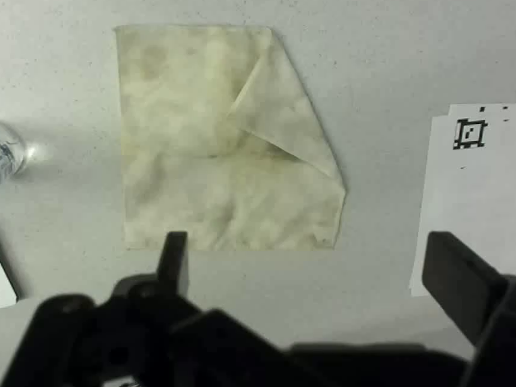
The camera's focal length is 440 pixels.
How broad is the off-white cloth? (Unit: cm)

24.5

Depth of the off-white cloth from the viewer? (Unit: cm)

55.6

